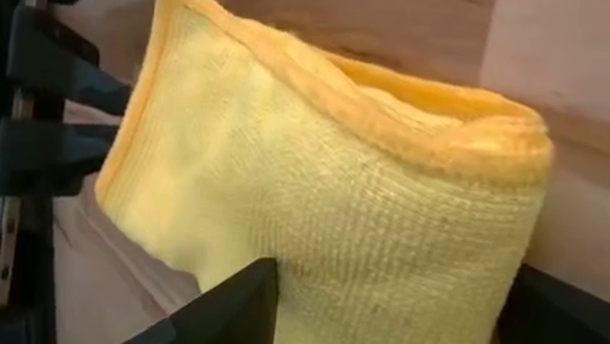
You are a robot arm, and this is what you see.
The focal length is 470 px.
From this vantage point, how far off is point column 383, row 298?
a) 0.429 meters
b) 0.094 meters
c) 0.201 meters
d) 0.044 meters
b) 0.094 meters
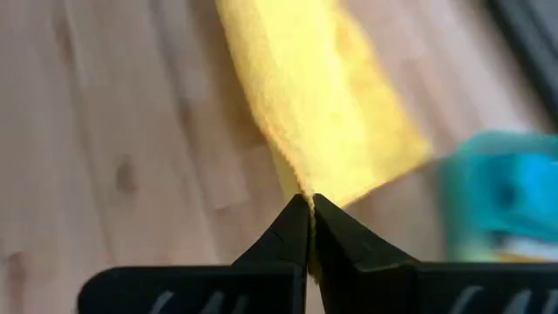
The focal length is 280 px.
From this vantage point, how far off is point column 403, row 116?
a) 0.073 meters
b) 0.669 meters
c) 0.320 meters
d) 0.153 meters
c) 0.320 meters
